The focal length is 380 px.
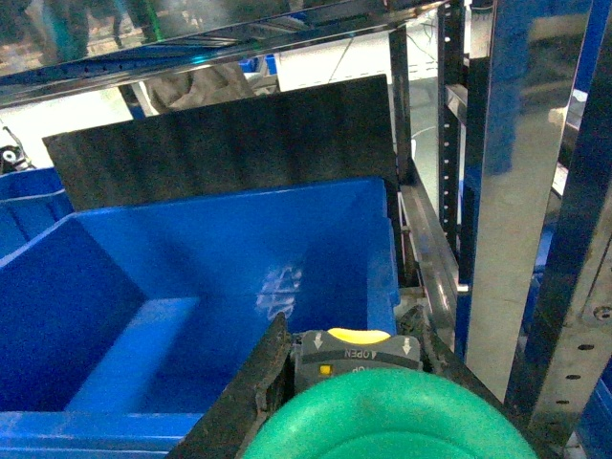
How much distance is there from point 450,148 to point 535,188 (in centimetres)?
77.7

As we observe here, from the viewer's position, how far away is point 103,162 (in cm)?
53.6

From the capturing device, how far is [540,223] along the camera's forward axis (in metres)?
0.220

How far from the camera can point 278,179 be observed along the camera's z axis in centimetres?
50.6

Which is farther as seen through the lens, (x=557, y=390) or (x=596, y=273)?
(x=557, y=390)

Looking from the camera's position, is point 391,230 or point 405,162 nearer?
point 391,230

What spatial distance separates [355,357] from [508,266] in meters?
0.195

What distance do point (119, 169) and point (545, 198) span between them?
522 mm

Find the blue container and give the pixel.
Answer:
(239, 250)

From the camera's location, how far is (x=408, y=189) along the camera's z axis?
847 millimetres

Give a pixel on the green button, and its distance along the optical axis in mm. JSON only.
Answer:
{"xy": [383, 421], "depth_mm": 62}

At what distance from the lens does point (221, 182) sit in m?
0.521

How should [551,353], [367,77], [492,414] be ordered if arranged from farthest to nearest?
[367,77] > [551,353] > [492,414]

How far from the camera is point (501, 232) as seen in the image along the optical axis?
0.226m

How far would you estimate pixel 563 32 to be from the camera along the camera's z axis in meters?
0.159

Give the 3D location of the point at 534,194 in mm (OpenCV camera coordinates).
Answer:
(120, -24, 208)

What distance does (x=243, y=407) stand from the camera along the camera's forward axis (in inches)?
2.57

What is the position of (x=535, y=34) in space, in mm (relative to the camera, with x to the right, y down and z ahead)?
(93, -86, 161)

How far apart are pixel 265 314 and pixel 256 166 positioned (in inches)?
8.10
